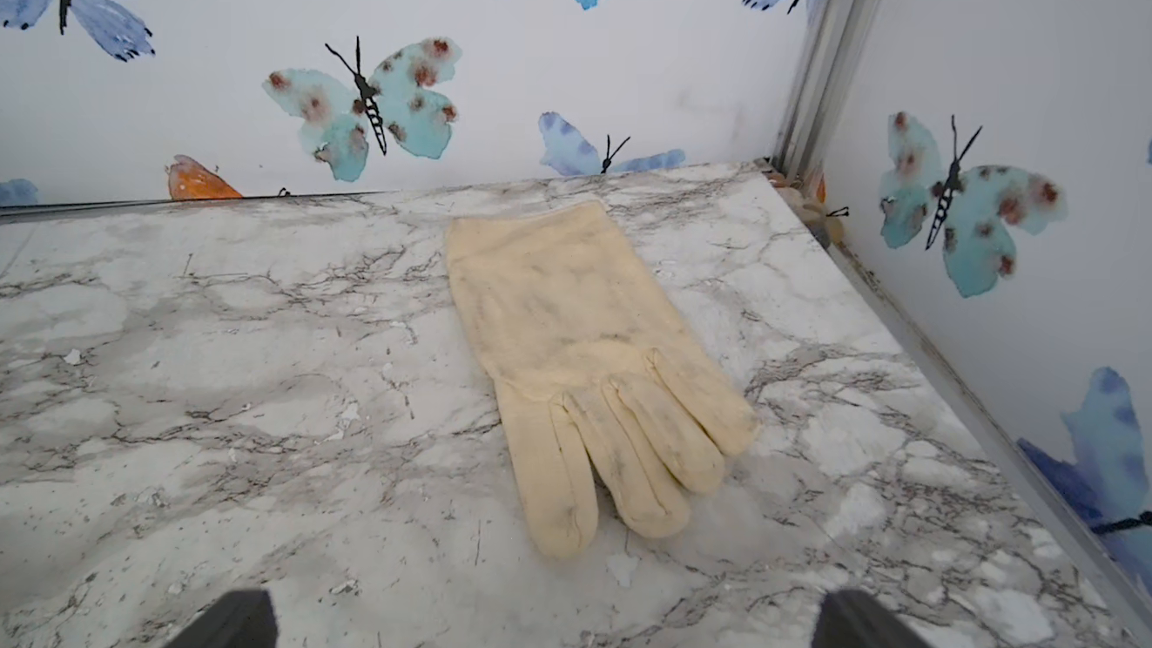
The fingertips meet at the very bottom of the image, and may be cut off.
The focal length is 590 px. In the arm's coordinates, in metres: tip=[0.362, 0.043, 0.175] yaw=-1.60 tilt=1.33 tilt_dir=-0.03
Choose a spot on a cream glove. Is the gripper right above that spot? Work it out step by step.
Cream glove: at (583, 356)
Where the gripper would land: below the picture
Gap right in the picture: about 0.031 m
Gap up in the picture: about 0.198 m
Picture right, in the arm's axes = (cos(yaw), sin(yaw)) = (cos(-1.60), sin(-1.60)) = (-0.029, -1.000)
Picture up, in the arm's axes = (-sin(yaw), cos(yaw)) = (1.000, -0.029)
Move = gap right * picture right + gap up * picture up = 0.031 * (-0.029, -1.000) + 0.198 * (1.000, -0.029) = (0.197, -0.037) m
Target = tip + move = (0.362, 0.043) + (0.197, -0.037) = (0.559, 0.006) m
Distance to move = sqrt(0.197^2 + (-0.037)^2) = 0.200 m
Lined up (within 0.02 m)? 0.200 >= 0.02, so no
